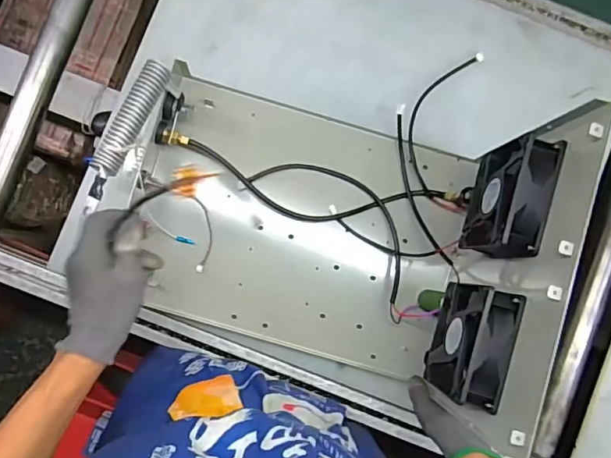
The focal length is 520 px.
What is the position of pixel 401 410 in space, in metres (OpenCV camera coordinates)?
(0.134, 0.254, 0.724)

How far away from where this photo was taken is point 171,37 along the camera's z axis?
734 mm

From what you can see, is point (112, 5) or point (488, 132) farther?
point (112, 5)

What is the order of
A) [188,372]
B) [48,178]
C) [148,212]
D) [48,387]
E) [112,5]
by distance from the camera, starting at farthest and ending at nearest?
1. [48,178]
2. [112,5]
3. [148,212]
4. [188,372]
5. [48,387]

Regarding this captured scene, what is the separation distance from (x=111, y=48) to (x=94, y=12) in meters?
0.09

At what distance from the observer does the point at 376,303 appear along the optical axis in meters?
0.73

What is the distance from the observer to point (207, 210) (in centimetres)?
71.0

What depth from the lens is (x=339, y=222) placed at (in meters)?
0.74

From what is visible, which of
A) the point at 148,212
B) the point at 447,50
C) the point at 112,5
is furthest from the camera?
the point at 112,5

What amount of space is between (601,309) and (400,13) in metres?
0.53

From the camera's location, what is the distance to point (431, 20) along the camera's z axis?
767 mm

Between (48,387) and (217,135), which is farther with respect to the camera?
(217,135)

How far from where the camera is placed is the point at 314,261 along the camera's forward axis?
0.73 metres

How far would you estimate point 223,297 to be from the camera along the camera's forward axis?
0.72 metres

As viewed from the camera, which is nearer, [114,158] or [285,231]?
[114,158]

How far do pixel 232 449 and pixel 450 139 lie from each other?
1.912ft

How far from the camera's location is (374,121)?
74.1cm

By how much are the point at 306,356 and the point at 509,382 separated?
0.31m

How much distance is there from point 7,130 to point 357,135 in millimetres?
510

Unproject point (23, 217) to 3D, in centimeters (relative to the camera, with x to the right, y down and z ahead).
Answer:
(-71.7, -3.0, 128.4)

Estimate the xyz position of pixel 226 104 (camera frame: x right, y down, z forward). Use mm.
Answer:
(-112, -176, 729)

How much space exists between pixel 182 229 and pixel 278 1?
36.7 centimetres

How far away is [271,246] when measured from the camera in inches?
28.68
